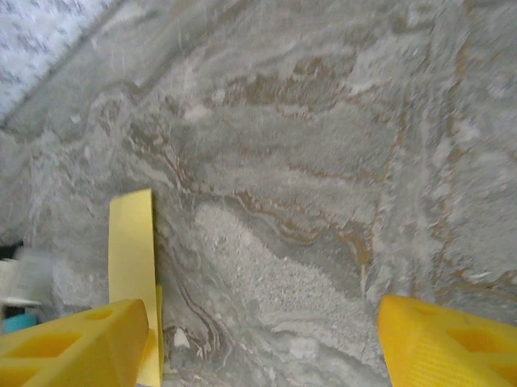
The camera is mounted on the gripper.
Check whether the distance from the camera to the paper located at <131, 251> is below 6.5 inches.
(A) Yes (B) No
B
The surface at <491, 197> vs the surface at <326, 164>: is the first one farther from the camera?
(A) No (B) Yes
A
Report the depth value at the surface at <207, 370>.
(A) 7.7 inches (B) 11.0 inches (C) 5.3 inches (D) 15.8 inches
B
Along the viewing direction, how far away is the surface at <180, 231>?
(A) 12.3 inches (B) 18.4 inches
A
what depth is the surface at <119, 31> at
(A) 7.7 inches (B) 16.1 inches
B
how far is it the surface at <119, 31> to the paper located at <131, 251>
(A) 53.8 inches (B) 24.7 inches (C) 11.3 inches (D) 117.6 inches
C
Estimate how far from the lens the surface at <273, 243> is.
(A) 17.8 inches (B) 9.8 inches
B
